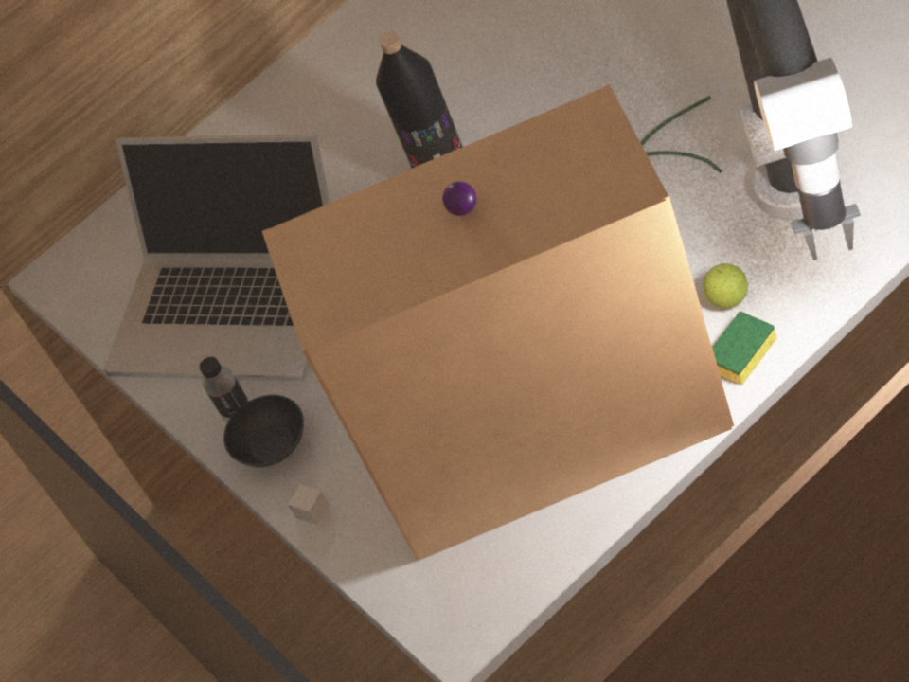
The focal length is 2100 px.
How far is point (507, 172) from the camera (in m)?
2.625
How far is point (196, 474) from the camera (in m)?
4.011
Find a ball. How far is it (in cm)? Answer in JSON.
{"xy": [459, 198], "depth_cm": 257.0}
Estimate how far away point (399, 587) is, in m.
2.902
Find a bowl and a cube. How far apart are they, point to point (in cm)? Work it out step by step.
Bowl: pixel (264, 431), depth ≈ 312.3 cm
Cube: pixel (308, 504), depth ≈ 298.1 cm
Difference across the image ≈ 12.3 cm
Depth difference = 312.3 - 298.1 = 14.2 cm
Distance = √(difference across the image² + depth difference²) = √(12.3² + 14.2²) = 18.8 cm
